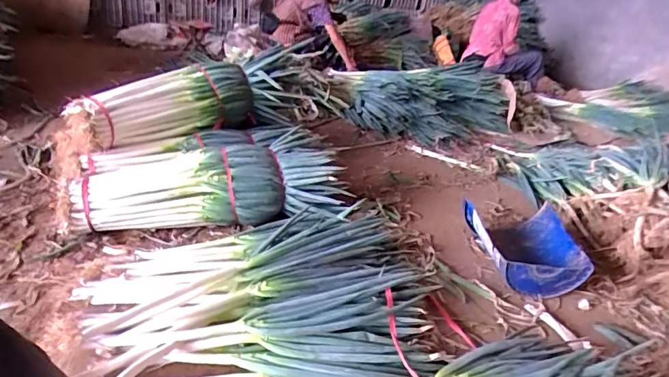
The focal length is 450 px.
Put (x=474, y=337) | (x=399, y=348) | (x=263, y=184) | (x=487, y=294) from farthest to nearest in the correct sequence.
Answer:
(x=263, y=184) → (x=487, y=294) → (x=474, y=337) → (x=399, y=348)

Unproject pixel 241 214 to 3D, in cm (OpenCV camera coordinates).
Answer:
(-31.3, 8.6, 150.7)

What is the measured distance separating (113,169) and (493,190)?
1706mm

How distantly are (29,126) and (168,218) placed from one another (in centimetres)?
141.1

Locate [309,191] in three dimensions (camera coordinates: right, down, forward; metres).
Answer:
(-0.086, 0.011, 1.544)

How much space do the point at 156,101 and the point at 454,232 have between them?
1292 millimetres

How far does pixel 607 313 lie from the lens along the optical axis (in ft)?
4.60

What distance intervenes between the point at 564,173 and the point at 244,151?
1665 mm

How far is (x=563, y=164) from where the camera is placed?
236.6cm

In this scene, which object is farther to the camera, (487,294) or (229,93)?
(229,93)

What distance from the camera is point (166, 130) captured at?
5.894 ft

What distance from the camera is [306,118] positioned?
9.182 ft

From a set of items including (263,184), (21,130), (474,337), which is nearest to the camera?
(474,337)

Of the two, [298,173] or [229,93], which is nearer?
[298,173]

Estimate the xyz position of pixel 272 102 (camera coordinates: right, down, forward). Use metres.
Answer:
(-0.273, -0.377, 1.955)

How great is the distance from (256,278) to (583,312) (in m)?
1.02

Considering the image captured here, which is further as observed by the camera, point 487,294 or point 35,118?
point 35,118

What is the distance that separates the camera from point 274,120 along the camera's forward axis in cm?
200.1

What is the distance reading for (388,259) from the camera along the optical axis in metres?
1.43

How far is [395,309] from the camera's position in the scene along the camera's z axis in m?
1.15

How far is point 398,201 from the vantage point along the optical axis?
1923mm

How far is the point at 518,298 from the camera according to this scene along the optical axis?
1.38 m

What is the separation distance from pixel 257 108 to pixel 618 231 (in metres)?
1.58
